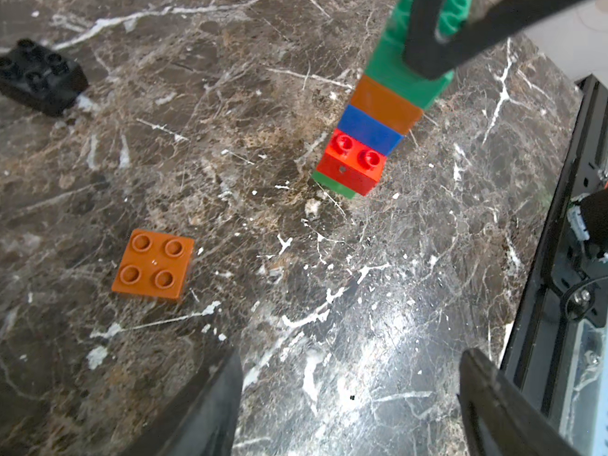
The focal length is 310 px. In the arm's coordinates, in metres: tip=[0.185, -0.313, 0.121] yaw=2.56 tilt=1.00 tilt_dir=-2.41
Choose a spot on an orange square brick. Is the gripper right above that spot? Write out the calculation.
Orange square brick: pixel (153, 264)
Spot straight below the gripper: (277, 365)
Error right in the image: about -0.077 m
Error up in the image: about 0.045 m
Image right, in the arm's axes = (cos(yaw), sin(yaw)) = (cos(2.56), sin(2.56)) = (-0.836, 0.549)
Image up, in the arm's axes = (-sin(yaw), cos(yaw)) = (-0.549, -0.836)
Move = error right * image right + error up * image up = -0.077 * (-0.836, 0.549) + 0.045 * (-0.549, -0.836) = (0.040, -0.080) m
New position = tip + move = (0.185, -0.313) + (0.040, -0.080) = (0.225, -0.393) m
Distance to move = sqrt(0.040^2 + (-0.080)^2) = 0.089 m
Lined up (within 0.02 m)? 0.089 >= 0.02, so no
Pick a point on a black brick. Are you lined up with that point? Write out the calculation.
Black brick: pixel (37, 76)
Spot straight below the gripper: (277, 365)
Error right in the image: about -0.162 m
Error up in the image: about 0.142 m
Image right, in the arm's axes = (cos(yaw), sin(yaw)) = (cos(2.56), sin(2.56)) = (-0.836, 0.549)
Image up, in the arm's axes = (-sin(yaw), cos(yaw)) = (-0.549, -0.836)
Move = error right * image right + error up * image up = -0.162 * (-0.836, 0.549) + 0.142 * (-0.549, -0.836) = (0.057, -0.208) m
New position = tip + move = (0.185, -0.313) + (0.057, -0.208) = (0.242, -0.521) m
Distance to move = sqrt(0.057^2 + (-0.208)^2) = 0.216 m
Lined up (within 0.02 m)? 0.216 >= 0.02, so no
